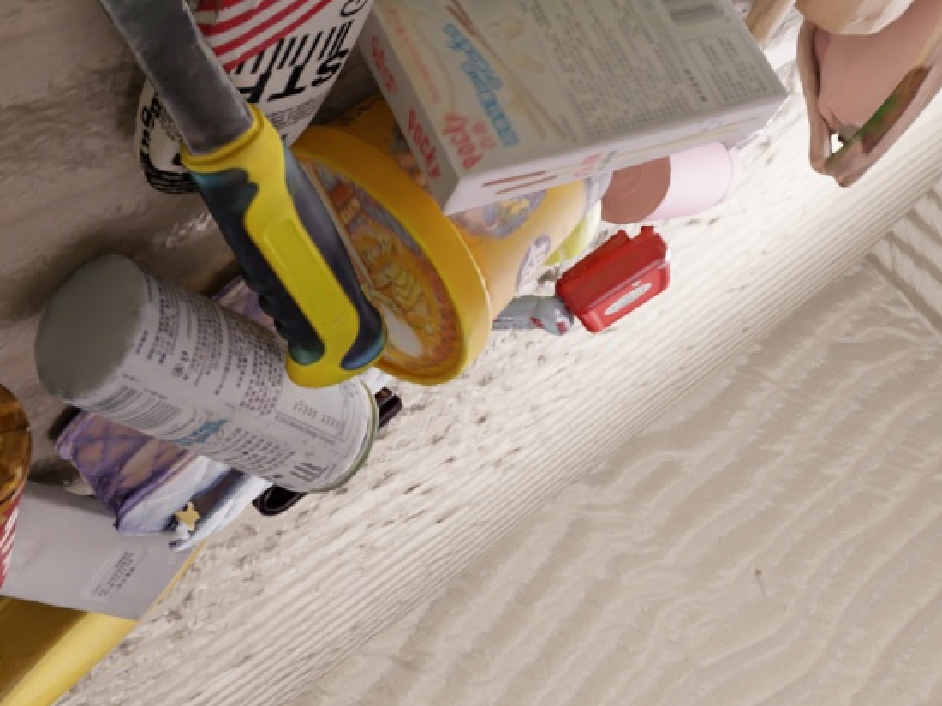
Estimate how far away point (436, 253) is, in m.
0.598
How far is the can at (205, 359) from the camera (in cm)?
63.1
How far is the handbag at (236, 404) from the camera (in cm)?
76.4
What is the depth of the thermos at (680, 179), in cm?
103.9
